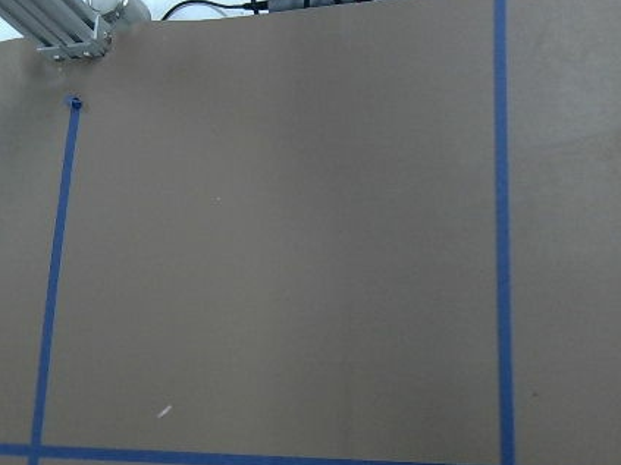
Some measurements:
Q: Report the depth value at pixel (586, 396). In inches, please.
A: 18.7 inches.
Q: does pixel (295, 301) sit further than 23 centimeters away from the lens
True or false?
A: True.
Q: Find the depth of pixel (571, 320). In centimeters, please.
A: 49.3 centimeters.
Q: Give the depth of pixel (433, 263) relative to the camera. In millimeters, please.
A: 533 millimeters.
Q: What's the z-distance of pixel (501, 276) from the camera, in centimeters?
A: 51.6 centimeters.
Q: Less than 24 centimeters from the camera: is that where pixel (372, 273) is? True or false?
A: False.
